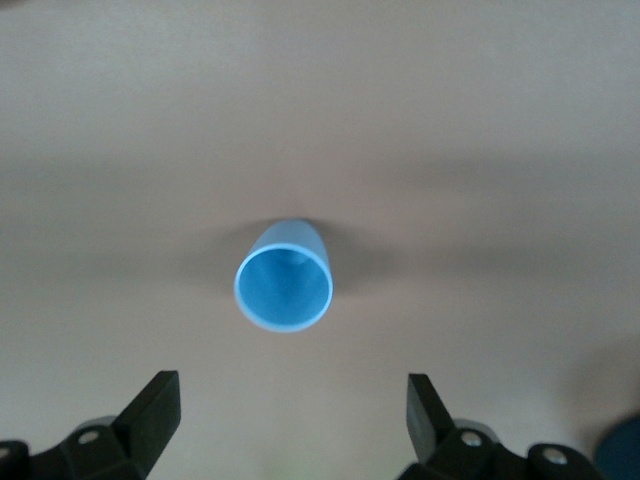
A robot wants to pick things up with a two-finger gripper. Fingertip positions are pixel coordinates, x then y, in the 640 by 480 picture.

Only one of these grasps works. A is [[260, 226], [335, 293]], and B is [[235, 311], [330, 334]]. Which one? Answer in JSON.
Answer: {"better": "A", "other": "slips"}

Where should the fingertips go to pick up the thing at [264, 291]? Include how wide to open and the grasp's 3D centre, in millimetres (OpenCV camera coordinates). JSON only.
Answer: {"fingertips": [[235, 262], [337, 287]], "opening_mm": 90, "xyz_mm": [-31, 29, 334]}

